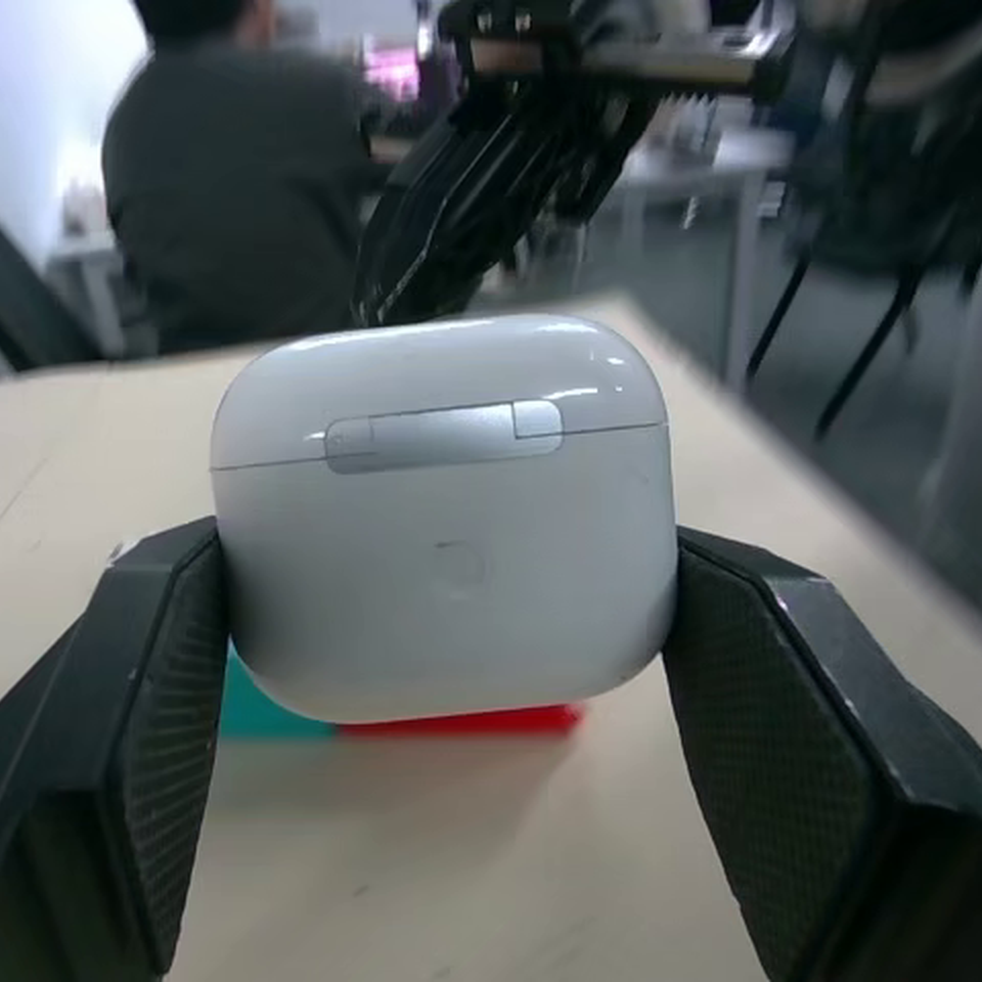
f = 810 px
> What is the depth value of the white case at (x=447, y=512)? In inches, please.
3.5 in
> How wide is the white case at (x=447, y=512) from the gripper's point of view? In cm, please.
5.1 cm
